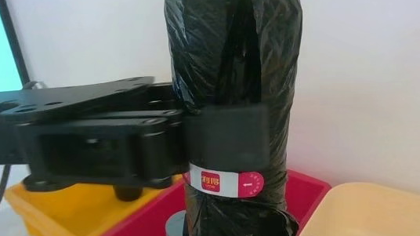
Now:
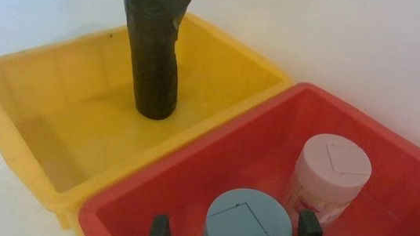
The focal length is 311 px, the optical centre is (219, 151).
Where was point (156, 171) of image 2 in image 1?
[135, 217]
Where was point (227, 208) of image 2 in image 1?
[177, 220]
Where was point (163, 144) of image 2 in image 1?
[137, 203]
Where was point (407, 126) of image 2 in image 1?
[290, 162]
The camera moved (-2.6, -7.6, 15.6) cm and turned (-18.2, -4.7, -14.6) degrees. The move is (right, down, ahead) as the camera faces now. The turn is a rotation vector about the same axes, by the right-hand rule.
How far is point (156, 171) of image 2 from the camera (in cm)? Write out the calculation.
In image 1: (135, 217)
Lens distortion: small
With the camera's turn undone = (135, 217) rotated by (18.2, 4.7, 14.6) degrees = (161, 98)
Disparity in y = 98 - 171 = -73 px
Pixels from centre = 98 - 151 = -53 px
Depth = (focal length * move down - pixels from centre * move ahead) / disparity = (311 * (-7.6) - (-53) * 15.6) / (-73) = (-2363.6 - (-826.8)) / (-73) = -1536.8 / (-73) = 21.1 cm
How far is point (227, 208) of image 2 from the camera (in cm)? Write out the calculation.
In image 1: (177, 220)
Lens distortion: small
With the camera's turn undone = (177, 220) rotated by (18.2, 4.7, 14.6) degrees = (200, 112)
Disparity in y = 112 - 208 = -96 px
Pixels from centre = 112 - 151 = -39 px
Depth = (focal length * move down - pixels from centre * move ahead) / disparity = (311 * (-7.6) - (-39) * 15.6) / (-96) = (-2363.6 - (-608.4)) / (-96) = -1755.2 / (-96) = 18.3 cm
